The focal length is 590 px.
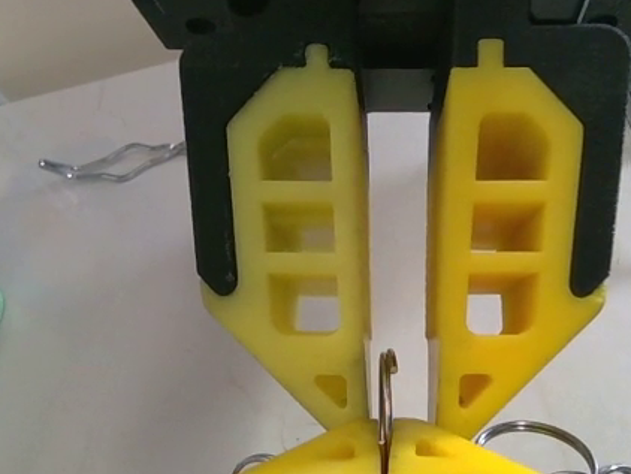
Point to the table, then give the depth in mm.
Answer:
(79, 370), 399 mm

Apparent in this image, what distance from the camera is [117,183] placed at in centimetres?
53.6

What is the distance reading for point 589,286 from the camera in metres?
0.085

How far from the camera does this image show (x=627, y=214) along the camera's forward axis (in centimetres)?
33.1

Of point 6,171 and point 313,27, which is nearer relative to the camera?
point 313,27

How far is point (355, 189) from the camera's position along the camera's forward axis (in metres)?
0.088

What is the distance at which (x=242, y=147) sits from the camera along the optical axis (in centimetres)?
8.9

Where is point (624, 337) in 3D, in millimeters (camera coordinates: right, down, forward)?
(157, 51, 283)

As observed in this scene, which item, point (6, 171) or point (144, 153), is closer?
point (144, 153)

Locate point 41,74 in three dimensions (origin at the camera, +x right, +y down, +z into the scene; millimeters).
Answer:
(-352, -211, 795)

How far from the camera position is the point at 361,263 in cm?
9.0

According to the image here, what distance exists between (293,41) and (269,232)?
0.029 metres

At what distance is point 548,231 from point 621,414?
22.1 cm

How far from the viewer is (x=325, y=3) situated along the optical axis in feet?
0.287

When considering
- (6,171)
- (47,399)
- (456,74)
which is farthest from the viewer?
(6,171)

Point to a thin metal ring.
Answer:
[386, 382]

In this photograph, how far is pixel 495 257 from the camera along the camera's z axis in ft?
0.283

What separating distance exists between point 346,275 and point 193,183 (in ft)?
0.088

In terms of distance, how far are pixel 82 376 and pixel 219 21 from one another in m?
0.341
